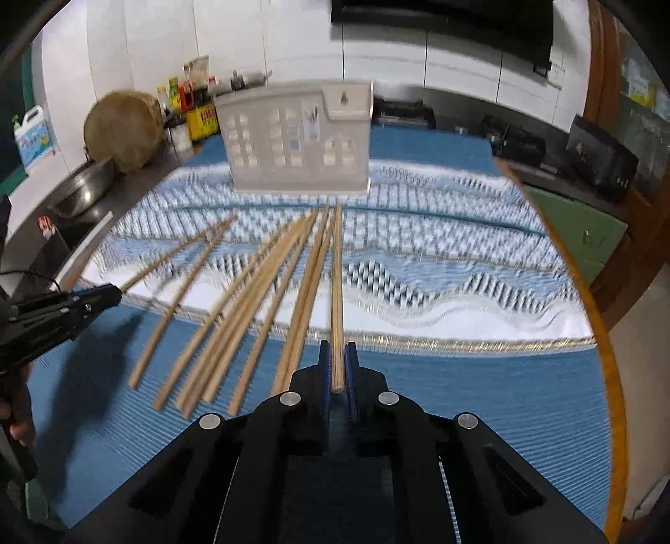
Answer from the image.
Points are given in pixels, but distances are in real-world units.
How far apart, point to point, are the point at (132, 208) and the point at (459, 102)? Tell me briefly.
Roughly 1.137 m in a straight line.

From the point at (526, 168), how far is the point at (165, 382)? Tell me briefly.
Around 0.851 m.

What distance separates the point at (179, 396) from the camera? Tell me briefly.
I'd estimate 0.154 m.

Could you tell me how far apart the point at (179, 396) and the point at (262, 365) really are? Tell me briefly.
About 0.071 m apart.

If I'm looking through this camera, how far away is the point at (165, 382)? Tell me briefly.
About 0.164 m.

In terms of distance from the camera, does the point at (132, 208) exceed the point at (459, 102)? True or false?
False.

